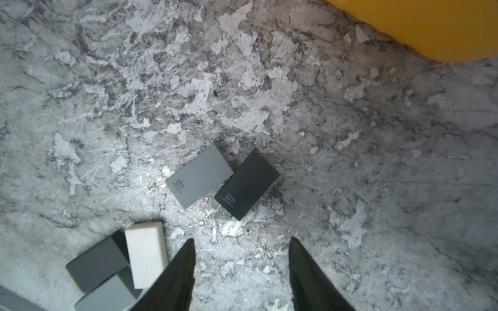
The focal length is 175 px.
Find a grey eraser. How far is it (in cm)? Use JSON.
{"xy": [199, 176], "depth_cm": 12.6}
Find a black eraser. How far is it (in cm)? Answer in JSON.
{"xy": [246, 185], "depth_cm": 12.6}
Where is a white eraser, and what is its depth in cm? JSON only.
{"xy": [146, 253], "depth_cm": 13.3}
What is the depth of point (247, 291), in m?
0.143
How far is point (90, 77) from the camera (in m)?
0.131
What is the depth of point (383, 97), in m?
0.128
